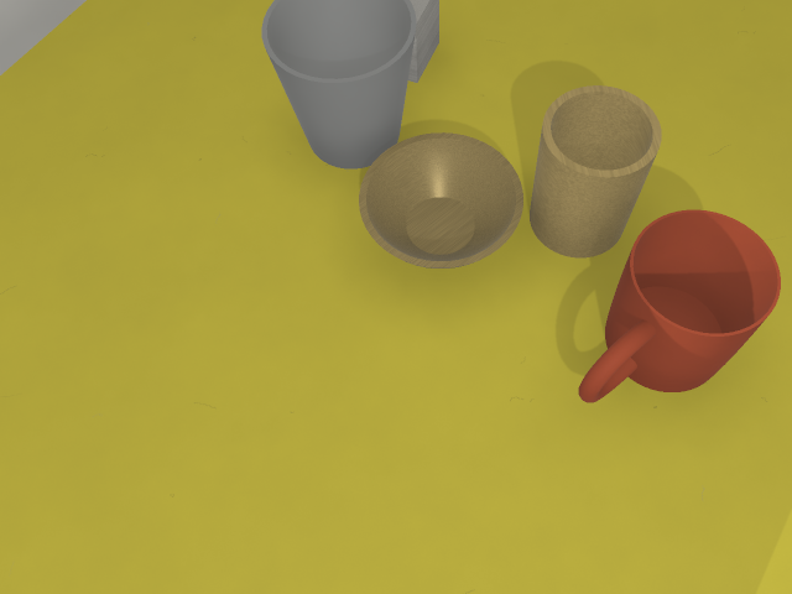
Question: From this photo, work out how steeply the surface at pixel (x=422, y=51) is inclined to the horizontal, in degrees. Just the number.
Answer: 90

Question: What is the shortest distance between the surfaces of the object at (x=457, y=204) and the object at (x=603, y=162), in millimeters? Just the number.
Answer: 7

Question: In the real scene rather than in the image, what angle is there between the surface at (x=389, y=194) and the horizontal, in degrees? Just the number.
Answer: 52

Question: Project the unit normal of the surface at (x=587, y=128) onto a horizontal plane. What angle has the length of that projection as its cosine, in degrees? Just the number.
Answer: 1

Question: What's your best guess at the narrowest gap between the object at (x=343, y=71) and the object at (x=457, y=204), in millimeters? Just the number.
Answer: 13

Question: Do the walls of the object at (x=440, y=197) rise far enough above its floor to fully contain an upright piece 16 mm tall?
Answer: Yes

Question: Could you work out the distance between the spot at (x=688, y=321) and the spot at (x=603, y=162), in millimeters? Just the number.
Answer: 107

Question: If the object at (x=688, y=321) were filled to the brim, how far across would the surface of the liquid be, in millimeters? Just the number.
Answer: 67

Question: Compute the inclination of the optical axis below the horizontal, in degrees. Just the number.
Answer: 62

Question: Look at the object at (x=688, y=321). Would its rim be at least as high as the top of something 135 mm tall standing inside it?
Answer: No

